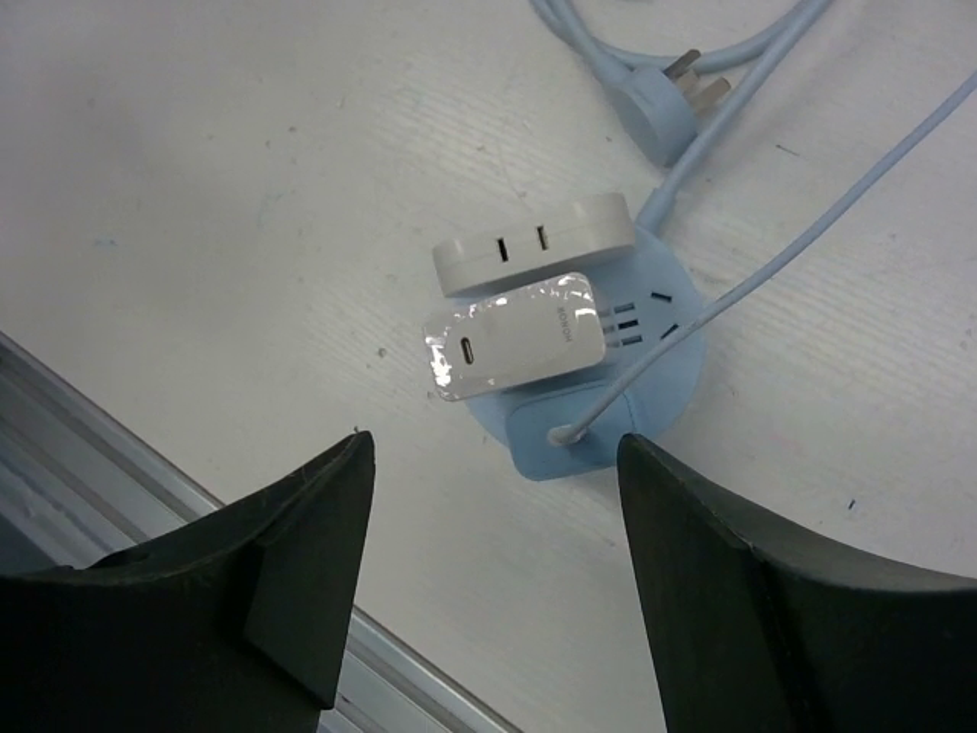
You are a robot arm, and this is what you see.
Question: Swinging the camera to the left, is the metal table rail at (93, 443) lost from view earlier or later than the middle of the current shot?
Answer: Later.

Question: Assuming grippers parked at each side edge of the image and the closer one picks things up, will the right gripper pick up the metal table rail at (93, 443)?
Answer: No.

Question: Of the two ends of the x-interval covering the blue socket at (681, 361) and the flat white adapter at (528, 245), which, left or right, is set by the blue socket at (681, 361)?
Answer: Right.

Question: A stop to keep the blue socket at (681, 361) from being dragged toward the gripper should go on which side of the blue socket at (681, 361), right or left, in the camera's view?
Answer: Left.

